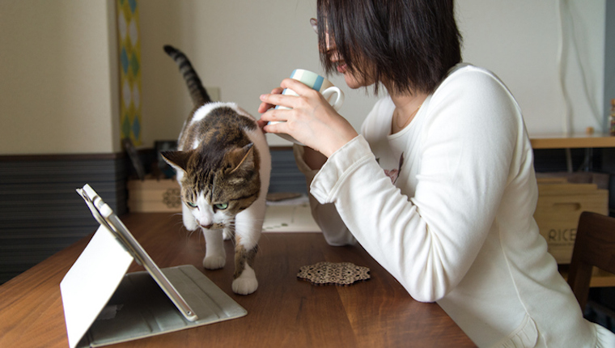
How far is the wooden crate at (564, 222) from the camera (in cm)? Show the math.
Edge pixels: (567, 177), (567, 264)
Actual size ≈ 32.3 cm
Size in the image = 264 - 177 = 87 px
Focal length ≈ 380 px
Distance = focal length × actual size / size in the image = 380 × 32.3 / 87 = 141.1 cm
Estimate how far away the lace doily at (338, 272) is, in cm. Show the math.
Edge pixels: (296, 273), (370, 275)
Actual size ≈ 14.6 cm
Size in the image = √((370 - 296)² + (275 - 273)²) = 74 px
Distance = focal length × actual size / size in the image = 380 × 14.6 / 74 = 75.0 cm
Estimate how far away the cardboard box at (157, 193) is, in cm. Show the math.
Edge pixels: (128, 196), (180, 195)
Actual size ≈ 19.6 cm
Size in the image = √((180 - 128)² + (196 - 195)²) = 52 px
Distance = focal length × actual size / size in the image = 380 × 19.6 / 52 = 143.2 cm
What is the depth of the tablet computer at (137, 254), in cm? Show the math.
Edge pixels: (80, 188), (197, 318)
Actual size ≈ 23.2 cm
Size in the image = √((197 - 80)² + (318 - 188)²) = 175 px
Distance = focal length × actual size / size in the image = 380 × 23.2 / 175 = 50.4 cm
